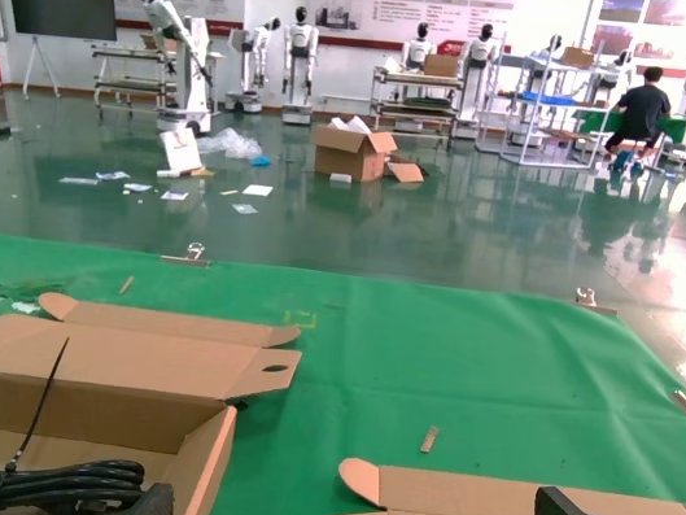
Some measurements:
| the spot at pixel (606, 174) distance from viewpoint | 4.93 m. |
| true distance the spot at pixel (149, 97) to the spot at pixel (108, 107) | 0.47 m. |
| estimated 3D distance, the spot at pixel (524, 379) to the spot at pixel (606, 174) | 5.04 m. |
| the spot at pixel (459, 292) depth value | 0.73 m. |
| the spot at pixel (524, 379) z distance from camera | 0.54 m. |
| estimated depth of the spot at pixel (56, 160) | 3.86 m. |
